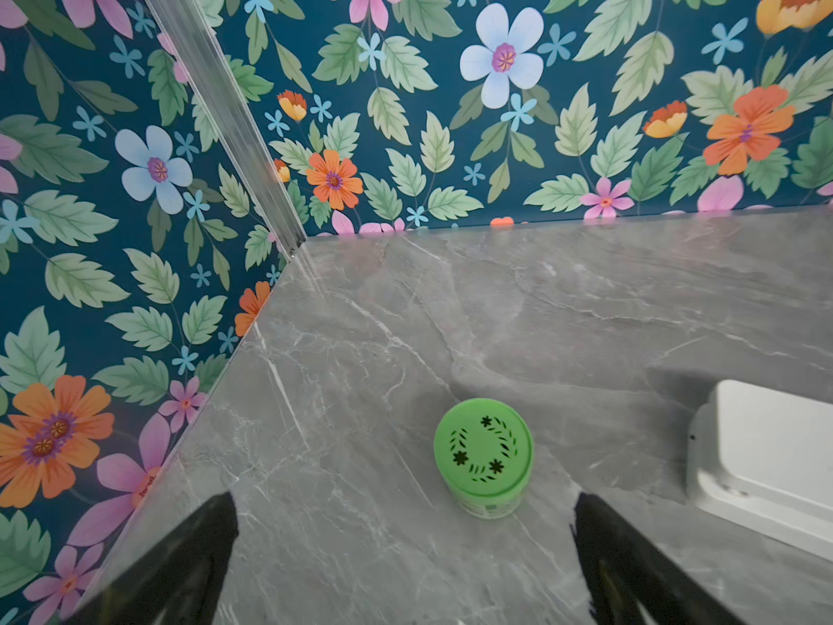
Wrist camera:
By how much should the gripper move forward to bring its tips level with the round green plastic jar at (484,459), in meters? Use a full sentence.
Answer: Looking down the gripper's axis, the fingertips are behind the round green plastic jar at (484,459) by 0.107 m.
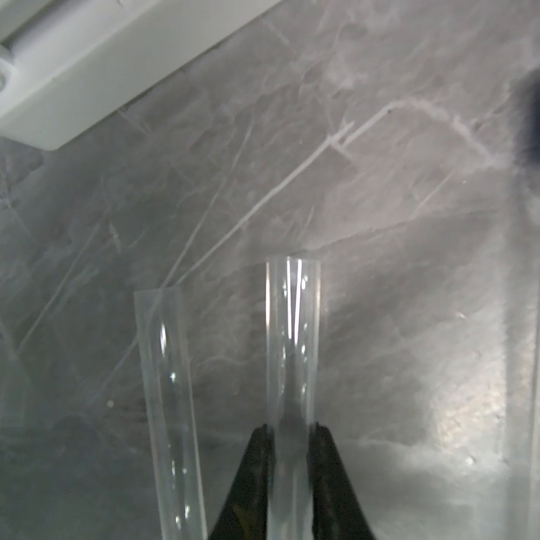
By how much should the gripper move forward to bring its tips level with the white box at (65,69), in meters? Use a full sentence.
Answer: Looking down the gripper's axis, the fingertips are behind the white box at (65,69) by 0.046 m.
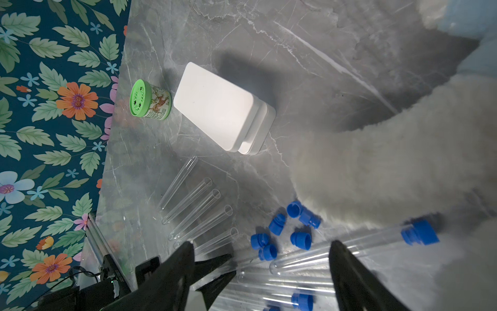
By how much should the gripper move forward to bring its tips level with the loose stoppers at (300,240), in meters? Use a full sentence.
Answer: Looking down the gripper's axis, the fingertips are behind the loose stoppers at (300,240) by 0.063 m.
